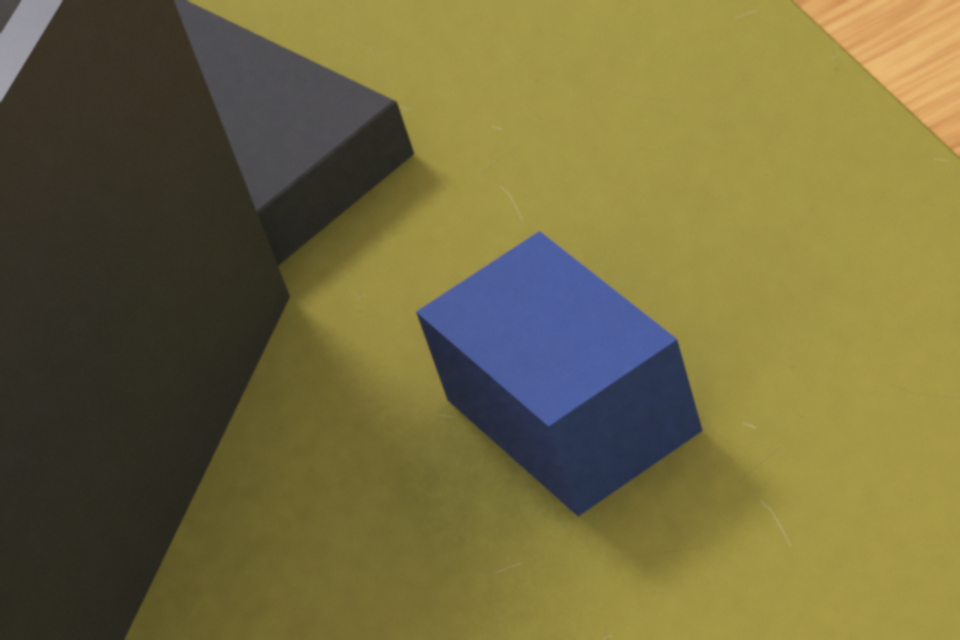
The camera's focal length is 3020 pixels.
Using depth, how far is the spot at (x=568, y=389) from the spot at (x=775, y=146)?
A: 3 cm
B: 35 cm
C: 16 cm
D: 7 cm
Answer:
C
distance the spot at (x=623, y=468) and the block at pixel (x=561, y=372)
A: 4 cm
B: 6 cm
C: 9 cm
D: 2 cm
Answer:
A
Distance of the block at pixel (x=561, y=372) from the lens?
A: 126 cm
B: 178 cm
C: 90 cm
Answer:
C
